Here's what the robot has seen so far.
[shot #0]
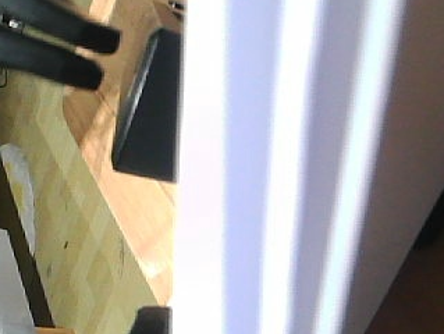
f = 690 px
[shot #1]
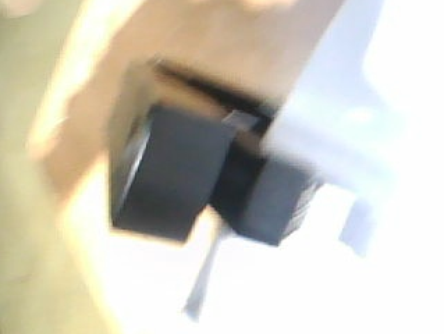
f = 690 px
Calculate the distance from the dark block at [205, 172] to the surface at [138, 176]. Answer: 1.5cm
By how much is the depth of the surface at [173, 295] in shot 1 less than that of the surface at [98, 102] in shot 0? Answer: 10.4cm
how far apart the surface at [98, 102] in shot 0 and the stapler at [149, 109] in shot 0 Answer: 27.5cm
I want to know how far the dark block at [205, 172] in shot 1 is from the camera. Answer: 14.9cm
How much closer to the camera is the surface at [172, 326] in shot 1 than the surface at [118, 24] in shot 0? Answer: 11.4cm
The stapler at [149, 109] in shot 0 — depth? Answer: 13.4cm
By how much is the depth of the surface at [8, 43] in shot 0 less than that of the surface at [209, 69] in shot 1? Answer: 18.4cm
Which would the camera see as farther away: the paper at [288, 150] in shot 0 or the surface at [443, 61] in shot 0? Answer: the surface at [443, 61] in shot 0
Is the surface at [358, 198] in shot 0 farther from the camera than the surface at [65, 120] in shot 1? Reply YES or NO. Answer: NO
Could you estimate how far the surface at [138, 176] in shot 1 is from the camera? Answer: 14.3cm
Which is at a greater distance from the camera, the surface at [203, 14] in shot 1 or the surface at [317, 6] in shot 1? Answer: the surface at [203, 14] in shot 1
